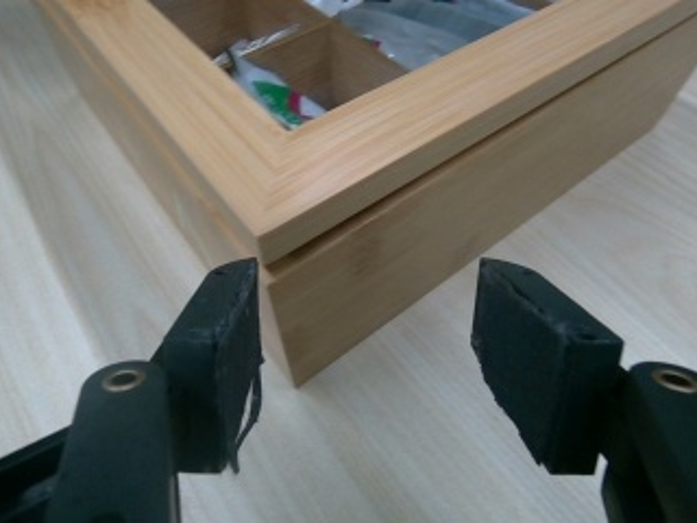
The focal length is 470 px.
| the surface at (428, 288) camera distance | 19 cm. |
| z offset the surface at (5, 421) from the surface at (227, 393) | 9 cm. |
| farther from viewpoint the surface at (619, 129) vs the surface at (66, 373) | The surface at (619, 129). |
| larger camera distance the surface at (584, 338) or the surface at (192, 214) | The surface at (192, 214). |
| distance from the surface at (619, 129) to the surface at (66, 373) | 26 cm. |
